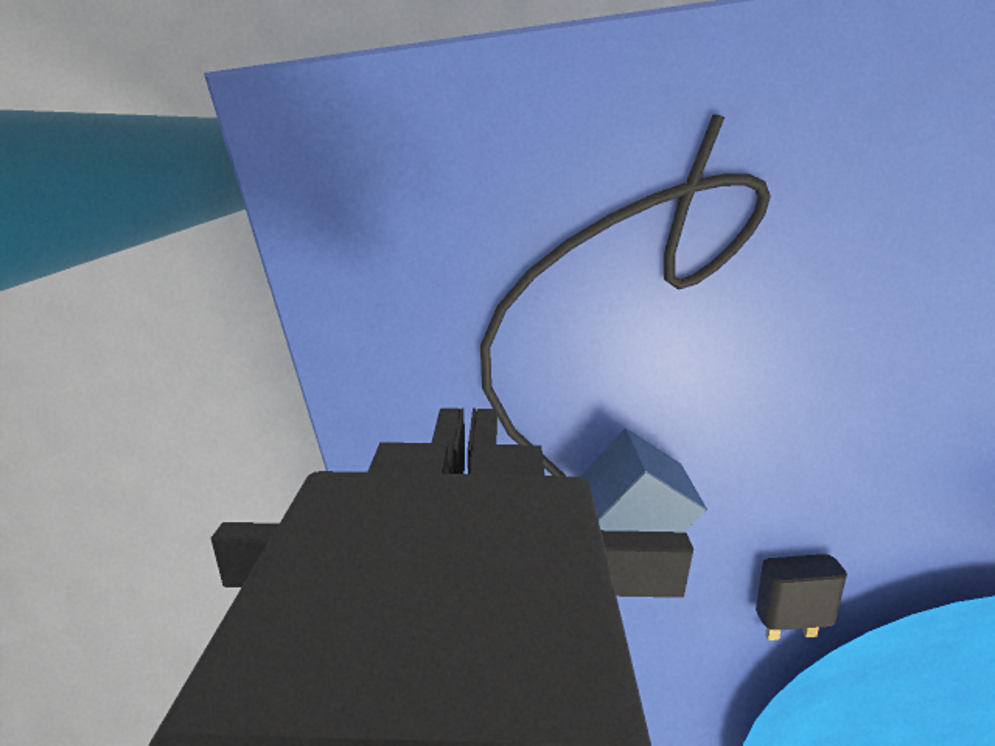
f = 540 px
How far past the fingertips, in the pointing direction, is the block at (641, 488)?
5.9 centimetres
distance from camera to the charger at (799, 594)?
29.1 centimetres
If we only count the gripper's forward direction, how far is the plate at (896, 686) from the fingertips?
10.2 centimetres
